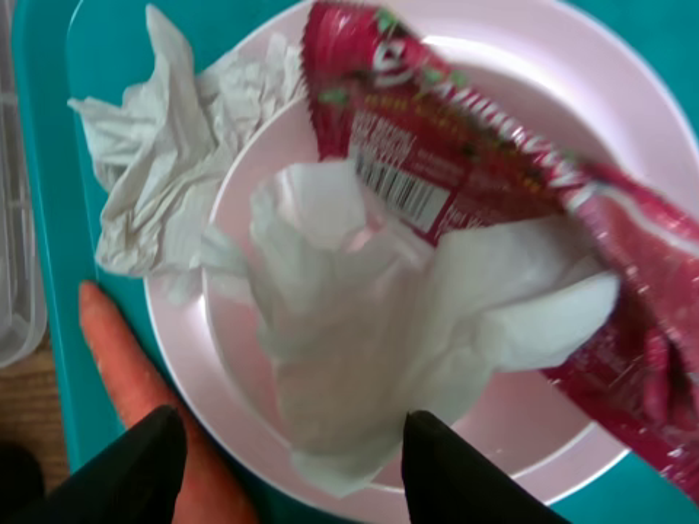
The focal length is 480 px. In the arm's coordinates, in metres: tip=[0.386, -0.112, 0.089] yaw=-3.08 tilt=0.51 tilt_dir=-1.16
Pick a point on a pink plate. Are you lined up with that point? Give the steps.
Pink plate: at (606, 115)
Spot straight below the gripper: (316, 387)
Offset right in the picture ~ 0.088 m
Offset up in the picture ~ 0.083 m
Picture right, in the arm's axes = (cos(yaw), sin(yaw)) = (cos(-3.08), sin(-3.08)) = (-0.998, -0.062)
Picture up, in the arm's axes = (-sin(yaw), cos(yaw)) = (0.062, -0.998)
Move = offset right * picture right + offset up * picture up = 0.088 * (-0.998, -0.062) + 0.083 * (0.062, -0.998) = (-0.083, -0.088) m
Goal = tip + move = (0.386, -0.112) + (-0.083, -0.088) = (0.303, -0.200) m
Length of the move = sqrt((-0.083)**2 + (-0.088)**2) = 0.121 m
Lined up (within 0.02 m)? 0.121 >= 0.02, so no
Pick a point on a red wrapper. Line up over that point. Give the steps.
Red wrapper: at (460, 169)
Spot straight below the gripper: (316, 387)
Offset right in the picture ~ 0.038 m
Offset up in the picture ~ 0.060 m
Picture right, in the arm's axes = (cos(yaw), sin(yaw)) = (cos(-3.08), sin(-3.08)) = (-0.998, -0.062)
Picture up, in the arm's axes = (-sin(yaw), cos(yaw)) = (0.062, -0.998)
Move = offset right * picture right + offset up * picture up = 0.038 * (-0.998, -0.062) + 0.060 * (0.062, -0.998) = (-0.034, -0.062) m
Goal = tip + move = (0.386, -0.112) + (-0.034, -0.062) = (0.352, -0.174) m
Length of the move = sqrt((-0.034)**2 + (-0.062)**2) = 0.071 m
Lined up before moving (within 0.02 m)? 0.071 >= 0.02, so no
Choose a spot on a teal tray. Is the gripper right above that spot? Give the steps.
Teal tray: at (82, 51)
Spot straight below the gripper: (316, 387)
Offset right in the picture ~ -0.111 m
Offset up in the picture ~ 0.127 m
Picture right, in the arm's axes = (cos(yaw), sin(yaw)) = (cos(-3.08), sin(-3.08)) = (-0.998, -0.062)
Picture up, in the arm's axes = (-sin(yaw), cos(yaw)) = (0.062, -0.998)
Move = offset right * picture right + offset up * picture up = -0.111 * (-0.998, -0.062) + 0.127 * (0.062, -0.998) = (0.119, -0.120) m
Goal = tip + move = (0.386, -0.112) + (0.119, -0.120) = (0.505, -0.232) m
Length of the move = sqrt(0.119**2 + (-0.120)**2) = 0.169 m
Lined up (within 0.02 m)? 0.169 >= 0.02, so no
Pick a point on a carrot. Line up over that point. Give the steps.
Carrot: at (211, 502)
Spot straight below the gripper: (316, 387)
Offset right in the picture ~ -0.042 m
Offset up in the picture ~ -0.050 m
Picture right, in the arm's axes = (cos(yaw), sin(yaw)) = (cos(-3.08), sin(-3.08)) = (-0.998, -0.062)
Picture up, in the arm's axes = (-sin(yaw), cos(yaw)) = (0.062, -0.998)
Move = offset right * picture right + offset up * picture up = -0.042 * (-0.998, -0.062) + (-0.050) * (0.062, -0.998) = (0.039, 0.053) m
Goal = tip + move = (0.386, -0.112) + (0.039, 0.053) = (0.425, -0.059) m
Length of the move = sqrt(0.039**2 + 0.053**2) = 0.066 m
Lined up before moving (within 0.02 m)? 0.066 >= 0.02, so no
